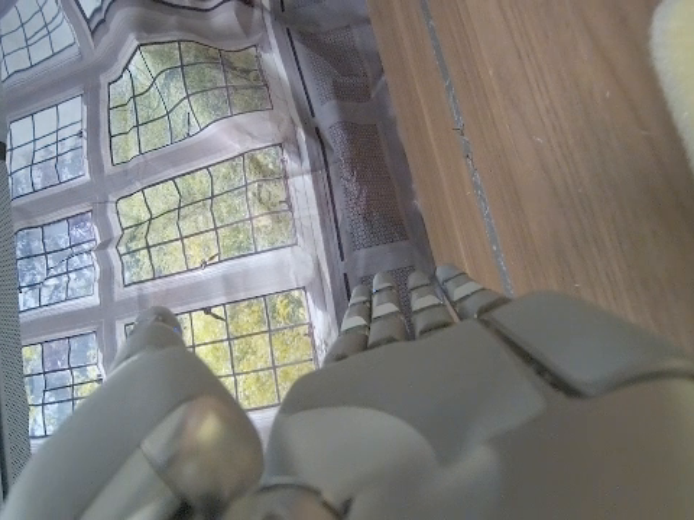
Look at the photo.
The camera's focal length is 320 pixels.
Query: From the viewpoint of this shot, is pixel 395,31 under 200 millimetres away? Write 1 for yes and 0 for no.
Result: 0
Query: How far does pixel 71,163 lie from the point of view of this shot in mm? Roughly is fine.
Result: Around 618 millimetres
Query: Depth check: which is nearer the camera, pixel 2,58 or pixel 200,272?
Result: Pixel 200,272
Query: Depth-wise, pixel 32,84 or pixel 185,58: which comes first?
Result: Pixel 185,58
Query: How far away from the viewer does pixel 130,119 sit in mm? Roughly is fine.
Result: Around 600 millimetres
